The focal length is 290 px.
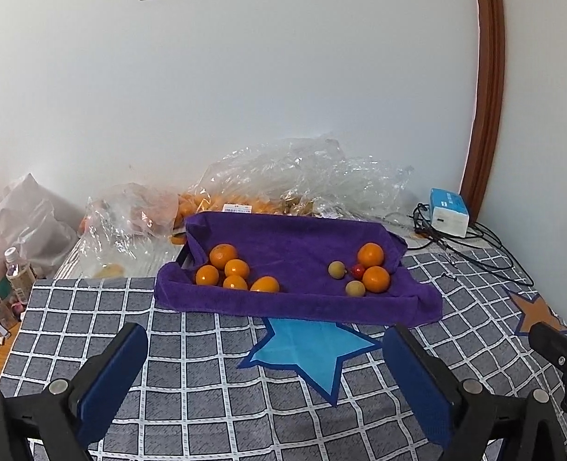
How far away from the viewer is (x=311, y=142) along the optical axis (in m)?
0.595

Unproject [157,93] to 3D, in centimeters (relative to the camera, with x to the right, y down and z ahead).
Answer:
(-25.5, -28.9, 50.5)

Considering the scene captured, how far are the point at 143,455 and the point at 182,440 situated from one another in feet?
0.136

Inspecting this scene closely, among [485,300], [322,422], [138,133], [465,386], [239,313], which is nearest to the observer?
[465,386]

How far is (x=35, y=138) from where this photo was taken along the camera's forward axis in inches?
18.71

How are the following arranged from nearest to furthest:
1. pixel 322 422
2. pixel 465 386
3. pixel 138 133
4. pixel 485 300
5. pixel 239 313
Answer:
pixel 465 386 < pixel 322 422 < pixel 239 313 < pixel 485 300 < pixel 138 133

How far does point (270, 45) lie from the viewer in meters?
0.499

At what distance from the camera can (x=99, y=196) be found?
1.474 ft

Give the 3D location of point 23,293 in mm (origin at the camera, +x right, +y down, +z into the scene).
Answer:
(-497, 117, 370)

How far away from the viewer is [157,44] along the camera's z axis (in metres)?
0.457

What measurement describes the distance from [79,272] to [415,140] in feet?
2.525

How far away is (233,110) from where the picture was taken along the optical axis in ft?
1.808

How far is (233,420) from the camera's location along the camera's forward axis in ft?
0.732

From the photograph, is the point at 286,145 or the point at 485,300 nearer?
the point at 485,300

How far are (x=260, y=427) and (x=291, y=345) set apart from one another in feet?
0.363

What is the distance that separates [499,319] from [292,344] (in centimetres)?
32.8

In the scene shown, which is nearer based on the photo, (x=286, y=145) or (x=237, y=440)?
(x=237, y=440)

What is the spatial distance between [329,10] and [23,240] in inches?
31.74

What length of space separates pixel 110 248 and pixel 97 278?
0.060 meters

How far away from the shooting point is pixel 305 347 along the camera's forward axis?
312mm

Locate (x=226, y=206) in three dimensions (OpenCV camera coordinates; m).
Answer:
(-0.107, -0.047, 0.535)

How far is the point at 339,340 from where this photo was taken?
0.324 meters

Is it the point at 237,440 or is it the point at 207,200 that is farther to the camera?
the point at 207,200
